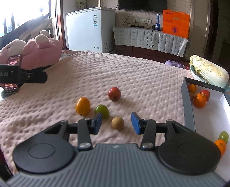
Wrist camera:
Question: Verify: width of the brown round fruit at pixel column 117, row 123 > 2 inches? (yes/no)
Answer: no

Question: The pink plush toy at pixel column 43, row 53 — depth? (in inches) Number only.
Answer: 13.5

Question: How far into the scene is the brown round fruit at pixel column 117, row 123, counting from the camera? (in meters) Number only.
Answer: 0.183

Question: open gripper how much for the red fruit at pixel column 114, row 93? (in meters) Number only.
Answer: 0.031

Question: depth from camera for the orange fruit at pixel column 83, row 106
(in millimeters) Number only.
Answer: 206

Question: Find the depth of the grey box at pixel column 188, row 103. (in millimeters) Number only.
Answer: 194

